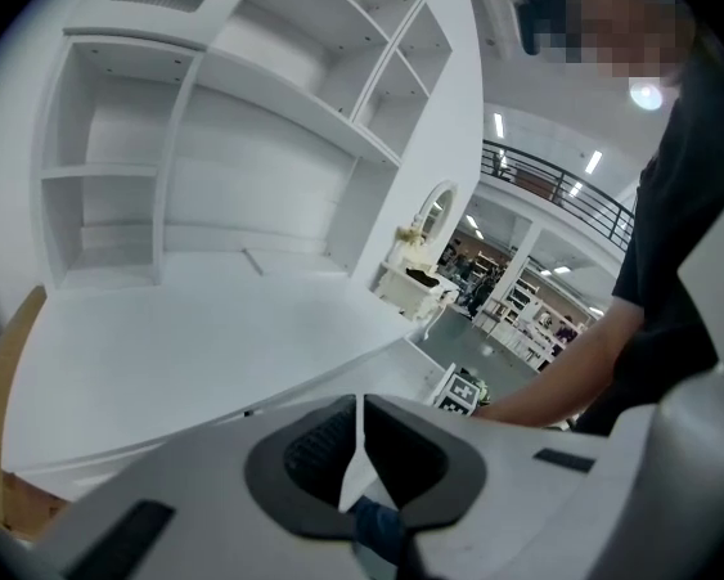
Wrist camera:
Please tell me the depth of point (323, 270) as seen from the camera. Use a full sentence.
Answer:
Seen from the camera, point (323, 270) lies at a depth of 0.77 metres.
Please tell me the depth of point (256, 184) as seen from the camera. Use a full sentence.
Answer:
Seen from the camera, point (256, 184) lies at a depth of 0.58 metres.
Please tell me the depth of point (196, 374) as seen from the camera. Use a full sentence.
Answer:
Seen from the camera, point (196, 374) lies at a depth of 0.23 metres.
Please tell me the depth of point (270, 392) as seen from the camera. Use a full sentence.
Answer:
Seen from the camera, point (270, 392) lies at a depth of 0.27 metres.
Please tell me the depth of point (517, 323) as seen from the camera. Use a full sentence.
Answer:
Seen from the camera, point (517, 323) lies at a depth of 3.96 metres.
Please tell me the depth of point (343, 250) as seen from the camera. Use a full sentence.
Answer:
Seen from the camera, point (343, 250) lies at a depth of 0.89 metres.
